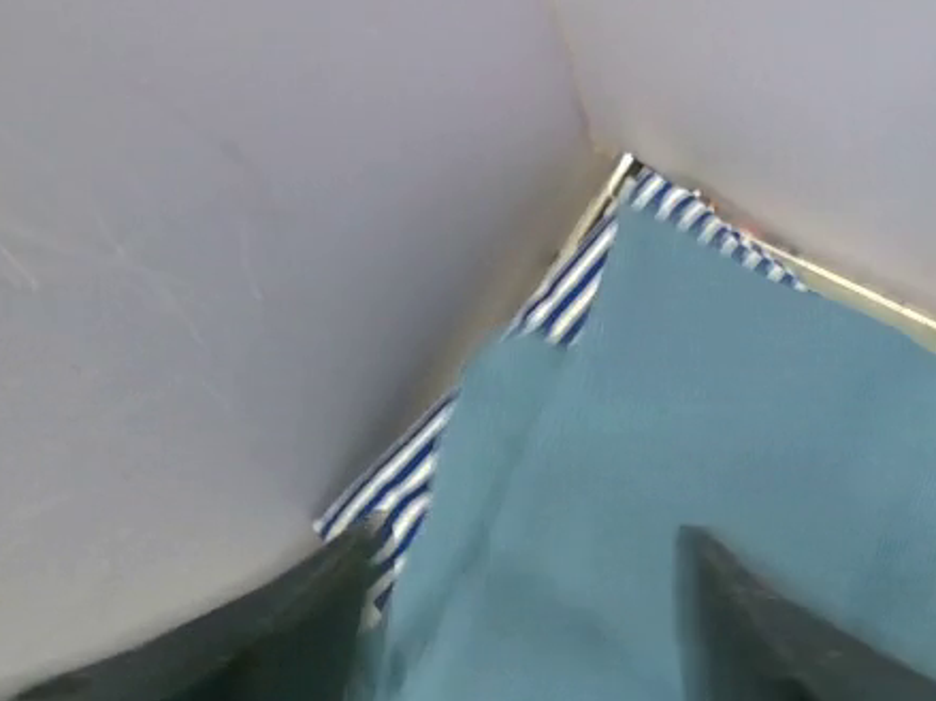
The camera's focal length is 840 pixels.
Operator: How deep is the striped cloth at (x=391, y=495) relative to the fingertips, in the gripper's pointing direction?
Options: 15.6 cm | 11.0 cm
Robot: 11.0 cm
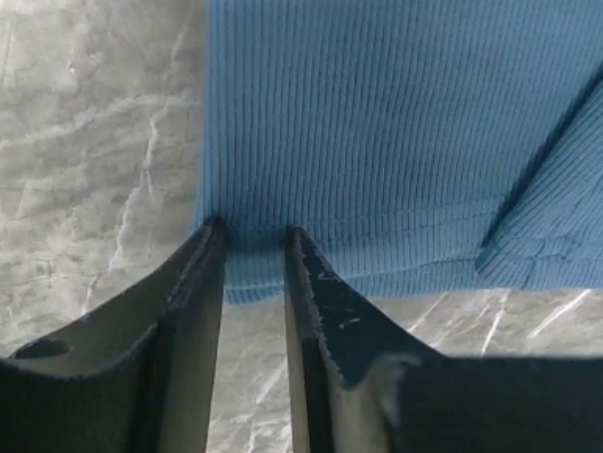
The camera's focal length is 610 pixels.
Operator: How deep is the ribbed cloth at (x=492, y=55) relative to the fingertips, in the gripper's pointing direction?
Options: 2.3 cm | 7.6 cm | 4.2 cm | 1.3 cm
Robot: 2.3 cm
